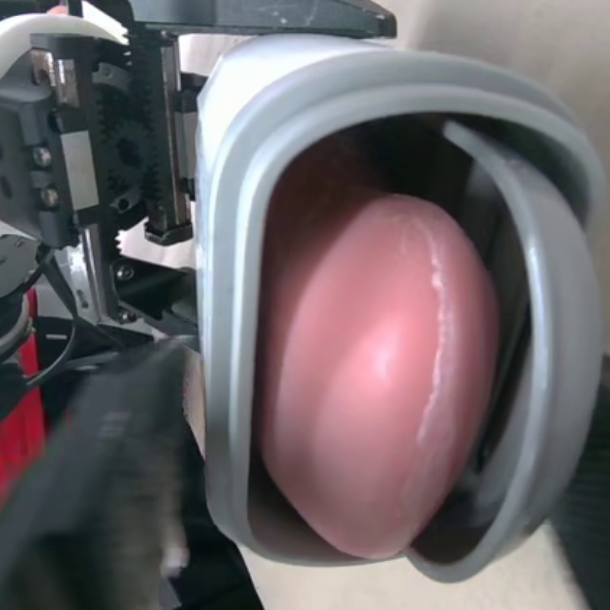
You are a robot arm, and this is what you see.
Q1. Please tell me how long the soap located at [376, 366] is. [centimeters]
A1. 4.4

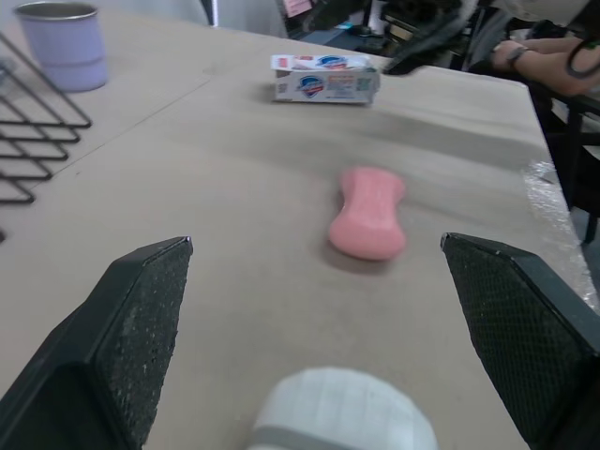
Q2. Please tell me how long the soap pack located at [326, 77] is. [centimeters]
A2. 12.1

